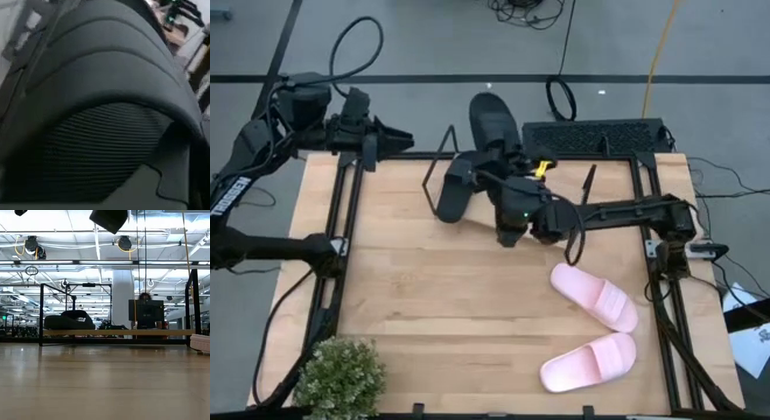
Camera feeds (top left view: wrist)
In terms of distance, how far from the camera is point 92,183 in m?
0.129

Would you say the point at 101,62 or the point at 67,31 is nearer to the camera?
the point at 101,62

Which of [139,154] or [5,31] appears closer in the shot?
[139,154]

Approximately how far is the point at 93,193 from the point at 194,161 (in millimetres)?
51

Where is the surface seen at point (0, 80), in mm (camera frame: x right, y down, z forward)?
(-718, -178, 2461)

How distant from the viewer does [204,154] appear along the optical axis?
0.085m

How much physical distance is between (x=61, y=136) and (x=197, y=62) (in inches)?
112.60

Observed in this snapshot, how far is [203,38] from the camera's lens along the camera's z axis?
2.754 meters

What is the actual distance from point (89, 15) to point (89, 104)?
4.8cm

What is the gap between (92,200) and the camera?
12.7 cm

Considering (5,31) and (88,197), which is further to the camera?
(5,31)

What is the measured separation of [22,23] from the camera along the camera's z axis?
8.808 feet

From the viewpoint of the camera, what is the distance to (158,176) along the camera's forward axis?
6.8cm

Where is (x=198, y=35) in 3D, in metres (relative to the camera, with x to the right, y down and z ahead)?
(0.822, -0.612, 2.807)

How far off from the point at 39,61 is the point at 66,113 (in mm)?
29

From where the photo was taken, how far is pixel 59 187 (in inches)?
4.90

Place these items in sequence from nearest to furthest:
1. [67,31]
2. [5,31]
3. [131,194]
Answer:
[131,194], [67,31], [5,31]

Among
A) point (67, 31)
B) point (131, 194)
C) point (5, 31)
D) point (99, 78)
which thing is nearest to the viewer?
point (131, 194)

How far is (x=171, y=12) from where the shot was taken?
8.912 feet

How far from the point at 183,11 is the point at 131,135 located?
278.7 cm

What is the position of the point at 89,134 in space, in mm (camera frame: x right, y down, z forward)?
(-5, 11, 132)

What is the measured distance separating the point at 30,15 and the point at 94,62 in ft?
8.895

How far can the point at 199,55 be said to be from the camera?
2.811m
